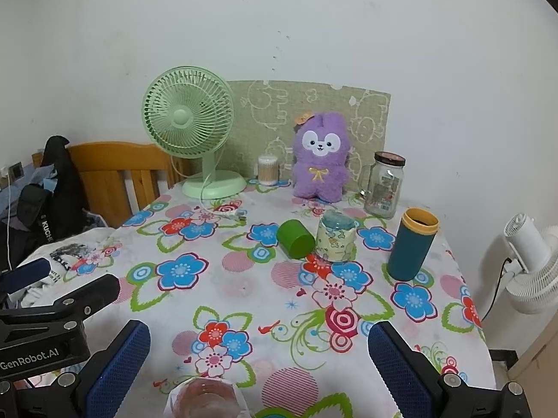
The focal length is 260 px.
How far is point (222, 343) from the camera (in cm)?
29.7
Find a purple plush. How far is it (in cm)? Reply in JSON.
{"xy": [320, 158], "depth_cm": 57.0}
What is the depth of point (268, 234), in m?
0.49
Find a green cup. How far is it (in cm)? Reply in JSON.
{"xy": [296, 239], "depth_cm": 40.5}
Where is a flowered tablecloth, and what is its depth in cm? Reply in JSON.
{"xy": [252, 299], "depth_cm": 35.9}
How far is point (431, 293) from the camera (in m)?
0.35
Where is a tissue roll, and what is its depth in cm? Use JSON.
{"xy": [335, 237], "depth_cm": 39.0}
